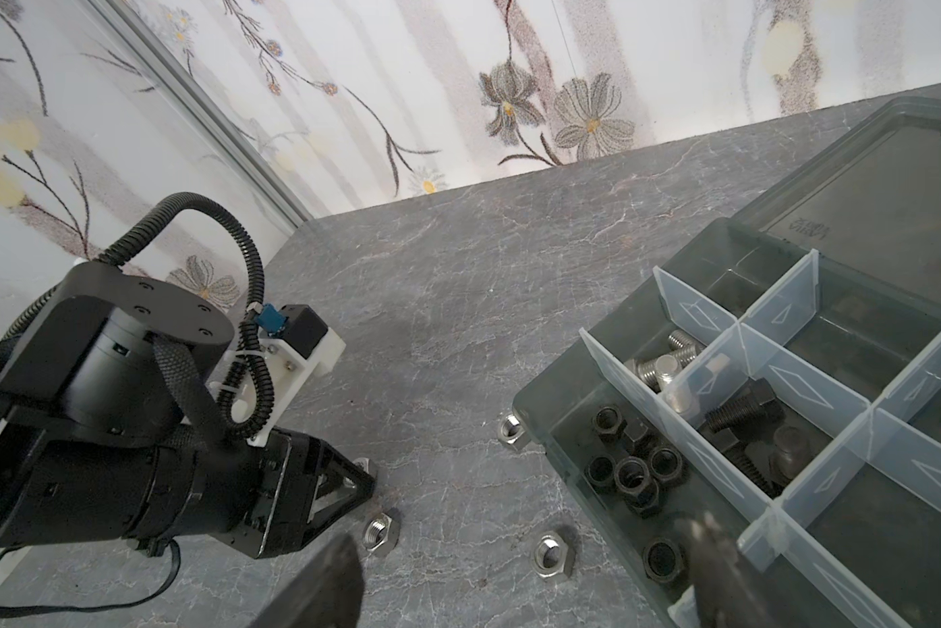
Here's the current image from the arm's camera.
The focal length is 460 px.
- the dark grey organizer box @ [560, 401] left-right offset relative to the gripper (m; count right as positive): 0.03
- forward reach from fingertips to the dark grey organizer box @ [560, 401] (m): 0.19
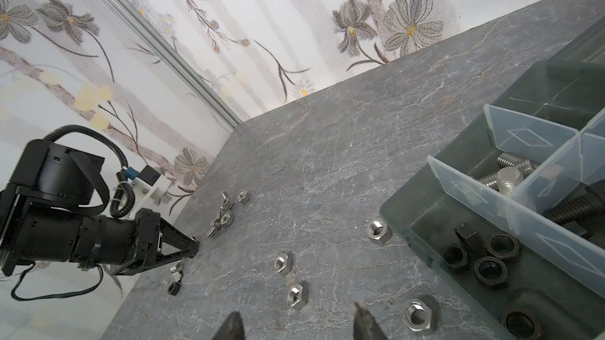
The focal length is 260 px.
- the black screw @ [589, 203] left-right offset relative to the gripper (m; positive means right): 0.21
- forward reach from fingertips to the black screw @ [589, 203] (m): 0.09
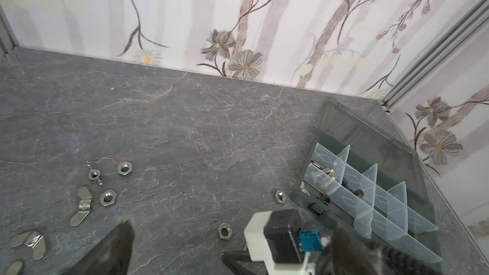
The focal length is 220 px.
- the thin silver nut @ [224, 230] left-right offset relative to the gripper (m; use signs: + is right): -0.01
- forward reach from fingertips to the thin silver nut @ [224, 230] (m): 0.20
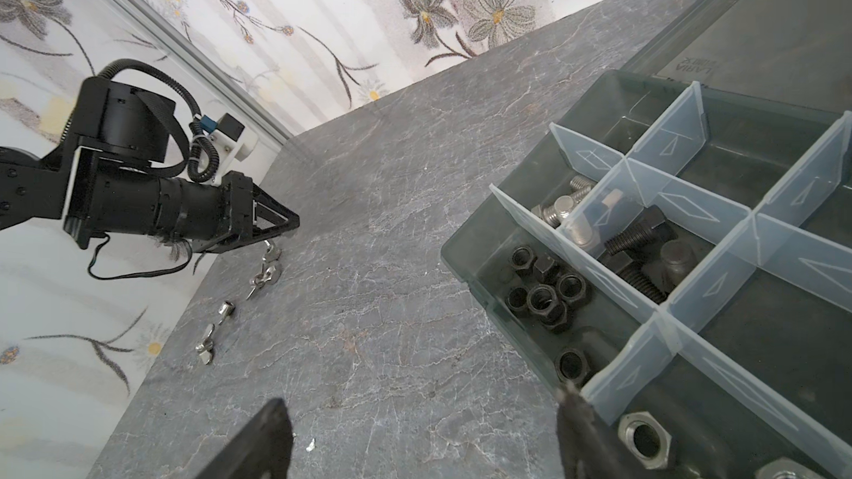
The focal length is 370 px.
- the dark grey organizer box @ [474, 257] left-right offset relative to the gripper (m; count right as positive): 0.05
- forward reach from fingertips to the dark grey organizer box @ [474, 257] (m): 0.20
